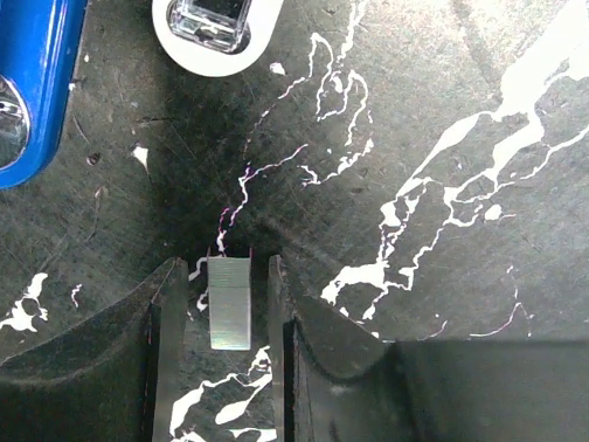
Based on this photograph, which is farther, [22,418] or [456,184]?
[456,184]

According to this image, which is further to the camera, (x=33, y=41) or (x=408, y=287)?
(x=408, y=287)

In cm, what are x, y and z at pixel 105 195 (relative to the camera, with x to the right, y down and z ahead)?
(-5.3, -0.7, 13.9)

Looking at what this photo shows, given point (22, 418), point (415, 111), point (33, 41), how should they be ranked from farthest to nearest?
point (415, 111)
point (33, 41)
point (22, 418)

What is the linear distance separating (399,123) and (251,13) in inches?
1.89

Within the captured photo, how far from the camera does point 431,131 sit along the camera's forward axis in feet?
0.438

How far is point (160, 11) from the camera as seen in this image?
108mm

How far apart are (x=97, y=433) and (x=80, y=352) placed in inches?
0.66

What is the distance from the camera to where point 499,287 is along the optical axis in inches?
6.23

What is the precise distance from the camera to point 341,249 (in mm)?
150

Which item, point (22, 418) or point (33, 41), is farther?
point (33, 41)

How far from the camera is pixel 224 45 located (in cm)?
10.5

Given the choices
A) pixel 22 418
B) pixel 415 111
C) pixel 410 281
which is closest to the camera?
pixel 22 418

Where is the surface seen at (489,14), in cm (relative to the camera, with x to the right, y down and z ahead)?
(4.5, -4.8, 12.1)

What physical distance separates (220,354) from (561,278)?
108 millimetres

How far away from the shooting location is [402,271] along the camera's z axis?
0.506 ft

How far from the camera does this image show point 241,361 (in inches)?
6.68

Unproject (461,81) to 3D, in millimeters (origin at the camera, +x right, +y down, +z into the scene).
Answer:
(41, -35, 128)

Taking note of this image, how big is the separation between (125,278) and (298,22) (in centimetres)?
9.0

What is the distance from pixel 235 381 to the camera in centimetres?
17.4

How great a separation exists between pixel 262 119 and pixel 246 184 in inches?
0.74

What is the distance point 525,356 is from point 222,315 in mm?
125

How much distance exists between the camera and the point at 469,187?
142 millimetres
